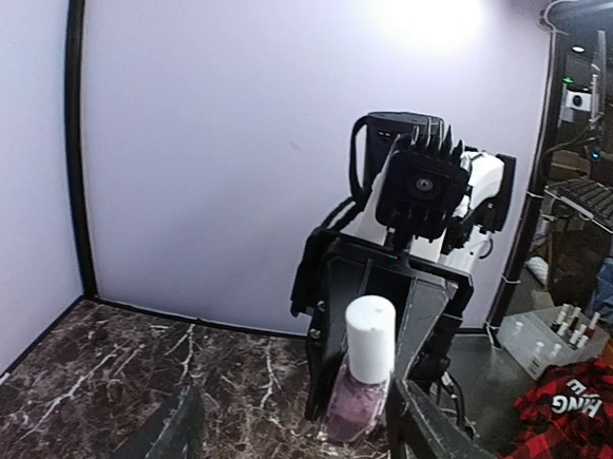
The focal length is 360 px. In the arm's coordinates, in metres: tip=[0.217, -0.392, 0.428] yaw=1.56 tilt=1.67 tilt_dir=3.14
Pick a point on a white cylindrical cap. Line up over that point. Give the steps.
White cylindrical cap: at (370, 313)
Going straight down, the gripper lands: below the picture
Gap right in the picture ~ 0.022 m
Gap up in the picture ~ 0.022 m
Picture right, in the arm's axes = (cos(yaw), sin(yaw)) = (cos(1.56), sin(1.56)) = (0.011, 1.000)
Picture up, in the arm's axes = (-sin(yaw), cos(yaw)) = (-1.000, 0.011)
Move = gap right * picture right + gap up * picture up = 0.022 * (0.011, 1.000) + 0.022 * (-1.000, 0.011) = (-0.022, 0.022) m
Goal = tip + move = (0.217, -0.392) + (-0.022, 0.022) = (0.195, -0.370) m
Length of the move = sqrt((-0.022)**2 + 0.022**2) = 0.031 m
Lined up to begin with (within 0.02 m)? 0.031 >= 0.02, so no
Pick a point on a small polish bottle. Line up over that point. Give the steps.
Small polish bottle: at (356, 406)
Going straight down, the gripper lands: below the picture
Gap right in the picture ~ 0.023 m
Gap up in the picture ~ 0.017 m
Picture right, in the arm's axes = (cos(yaw), sin(yaw)) = (cos(1.56), sin(1.56)) = (0.011, 1.000)
Picture up, in the arm's axes = (-sin(yaw), cos(yaw)) = (-1.000, 0.011)
Move = gap right * picture right + gap up * picture up = 0.023 * (0.011, 1.000) + 0.017 * (-1.000, 0.011) = (-0.017, 0.023) m
Goal = tip + move = (0.217, -0.392) + (-0.017, 0.023) = (0.200, -0.369) m
Length of the move = sqrt((-0.017)**2 + 0.023**2) = 0.029 m
Lined up to begin with (within 0.02 m)? 0.029 >= 0.02, so no
